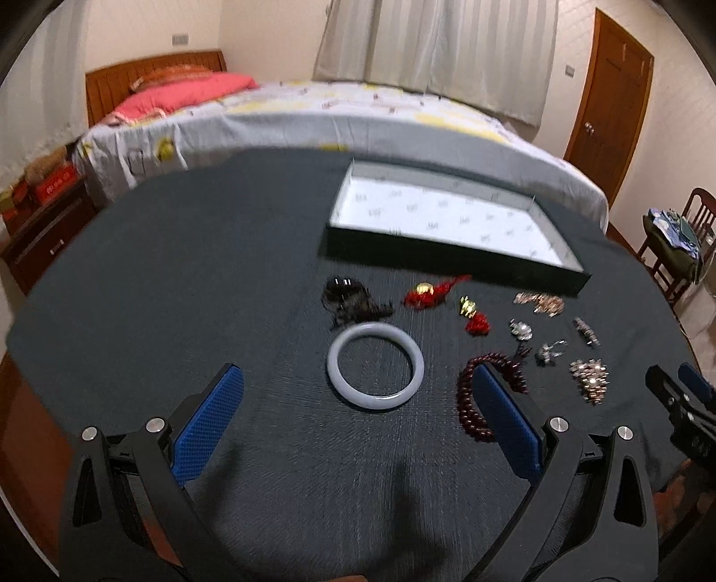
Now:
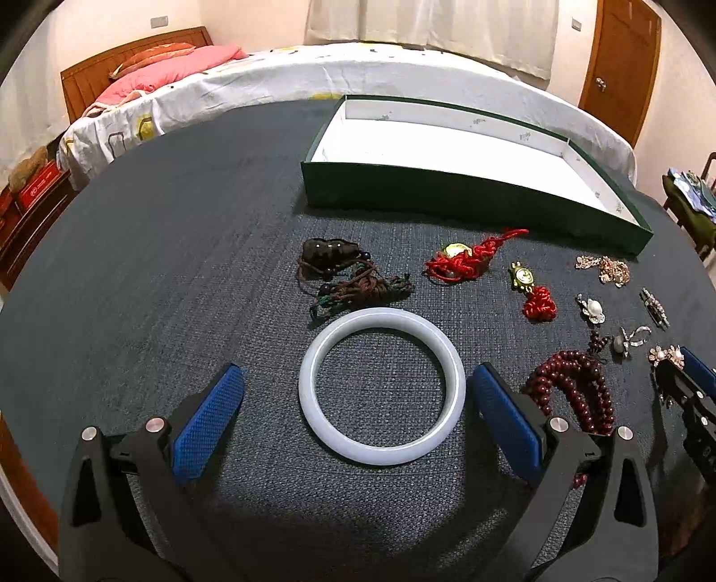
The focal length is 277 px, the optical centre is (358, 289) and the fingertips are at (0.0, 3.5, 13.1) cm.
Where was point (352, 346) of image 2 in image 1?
[356, 344]
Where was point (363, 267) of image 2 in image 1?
[364, 296]
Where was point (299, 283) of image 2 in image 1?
[323, 304]
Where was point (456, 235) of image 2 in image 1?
[425, 277]
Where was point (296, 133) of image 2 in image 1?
[313, 187]
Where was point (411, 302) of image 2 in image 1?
[392, 319]
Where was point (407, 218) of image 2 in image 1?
[393, 264]
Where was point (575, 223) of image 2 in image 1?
[519, 271]
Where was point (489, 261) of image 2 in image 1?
[445, 296]
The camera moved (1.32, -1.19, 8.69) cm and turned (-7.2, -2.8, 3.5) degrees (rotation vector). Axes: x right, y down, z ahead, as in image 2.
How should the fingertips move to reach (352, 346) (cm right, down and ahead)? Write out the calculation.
Same point in image 1: (356, 344)
Lens distortion: small
Corrected for the turn = (356, 344) rotated by (7.2, 2.8, -3.5) degrees = (372, 308)
Disparity in y = 308 - 346 = -38 px
Pixels from centre = 308 - 289 = 19 px
Depth = (focal length · move down - pixels from centre · move ahead) / disparity = (277 · (-1.19) - 19 · 8.69) / (-38) = (-329.63 - 165.11) / (-38) = -494.74 / (-38) = 13.0 cm
Right of the camera = (x - centre x) · depth / focal length = (352 - 358) · 13.0 / 277 = -0.3 cm
Down from the camera = (y - centre y) · depth / focal length = (346 - 289) · 13.0 / 277 = 2.7 cm
Offset = (right, down, depth) - fingertips = (-0.3, 2.7, 13.0) - (0.0, 3.5, 13.1) = (-0.3, -0.8, -0.1) cm
Would closing now pinch that exact spot? yes
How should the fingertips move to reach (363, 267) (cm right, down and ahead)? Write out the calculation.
Same point in image 1: (364, 296)
Lens distortion: small
Corrected for the turn = (364, 296) rotated by (7.2, 2.8, -3.5) degrees = (377, 260)
Disparity in x = 377 - 363 = 14 px
Pixels from centre = 377 - 358 = 19 px
Depth = (focal length · move right - pixels from centre · move ahead) / disparity = (277 · 1.32 - 19 · 8.69) / 14 = (365.64 - 165.11) / 14 = 200.53 / 14 = 14.3 cm
Right of the camera = (x - centre x) · depth / focal length = (363 - 358) · 14.3 / 277 = 0.3 cm
Down from the camera = (y - centre y) · depth / focal length = (267 - 289) · 14.3 / 277 = -1.1 cm
Offset = (right, down, depth) - fingertips = (0.3, -1.1, 14.3) - (0.0, 3.5, 13.1) = (0.3, -4.6, 1.2) cm
Would closing now pinch that exact spot? no
